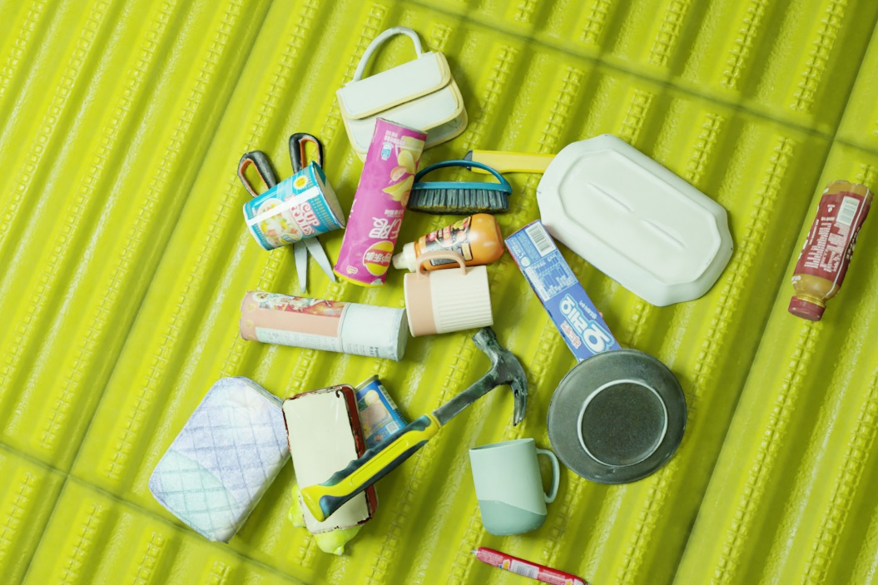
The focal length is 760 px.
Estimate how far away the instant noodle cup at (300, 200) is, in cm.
100.9
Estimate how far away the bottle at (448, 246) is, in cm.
101.2
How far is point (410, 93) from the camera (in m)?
1.02
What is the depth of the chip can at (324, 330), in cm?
101.0
